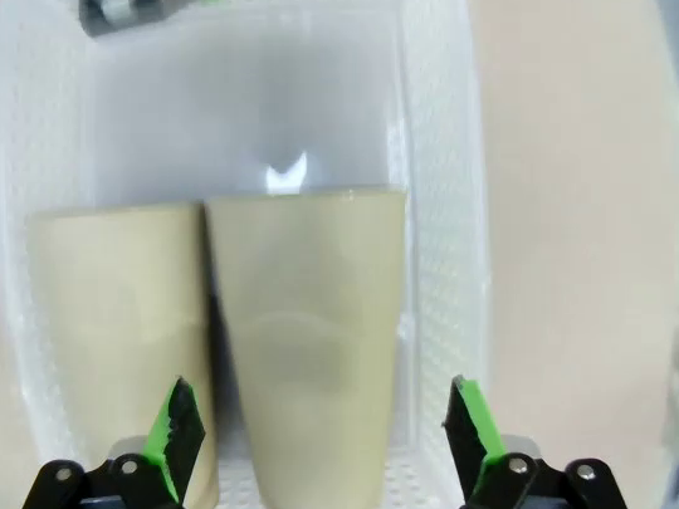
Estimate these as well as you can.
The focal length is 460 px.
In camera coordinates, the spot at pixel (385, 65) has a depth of 260 millimetres.
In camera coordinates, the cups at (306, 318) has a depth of 169 millimetres.
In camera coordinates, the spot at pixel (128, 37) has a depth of 244 millimetres.
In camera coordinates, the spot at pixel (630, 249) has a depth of 283 millimetres.
